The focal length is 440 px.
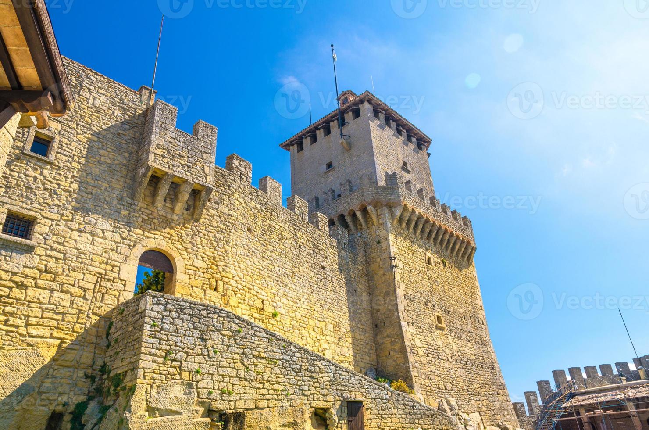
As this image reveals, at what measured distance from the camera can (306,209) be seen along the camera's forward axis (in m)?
15.5

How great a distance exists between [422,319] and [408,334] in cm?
137

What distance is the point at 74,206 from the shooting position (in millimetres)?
8711

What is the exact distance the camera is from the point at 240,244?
11.8 metres

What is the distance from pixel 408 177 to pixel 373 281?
658 centimetres

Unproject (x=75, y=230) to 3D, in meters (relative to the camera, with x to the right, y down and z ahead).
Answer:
(-4.84, 0.30, 8.54)

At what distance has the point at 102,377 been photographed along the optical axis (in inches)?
301

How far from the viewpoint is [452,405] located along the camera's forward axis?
586 inches

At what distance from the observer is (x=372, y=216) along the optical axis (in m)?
17.3

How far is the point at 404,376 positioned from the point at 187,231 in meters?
8.47

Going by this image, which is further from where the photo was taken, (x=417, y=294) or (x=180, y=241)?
(x=417, y=294)

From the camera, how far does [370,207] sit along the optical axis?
1720 cm

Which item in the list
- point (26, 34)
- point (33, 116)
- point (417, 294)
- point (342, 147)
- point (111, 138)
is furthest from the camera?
point (342, 147)

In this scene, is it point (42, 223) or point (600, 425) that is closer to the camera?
point (42, 223)

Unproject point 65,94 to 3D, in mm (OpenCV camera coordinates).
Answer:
(-2299, -1063, 3895)

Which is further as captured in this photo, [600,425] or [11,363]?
[600,425]

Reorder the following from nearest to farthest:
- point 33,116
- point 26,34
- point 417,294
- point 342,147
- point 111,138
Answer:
point 26,34
point 33,116
point 111,138
point 417,294
point 342,147

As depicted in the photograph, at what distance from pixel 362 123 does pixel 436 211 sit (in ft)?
17.8

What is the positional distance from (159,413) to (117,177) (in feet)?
17.2

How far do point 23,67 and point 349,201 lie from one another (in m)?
14.8

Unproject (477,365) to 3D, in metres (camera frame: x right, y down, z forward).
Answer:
(6.19, 6.09, 17.75)

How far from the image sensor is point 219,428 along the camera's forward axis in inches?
288

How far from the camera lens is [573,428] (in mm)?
23078
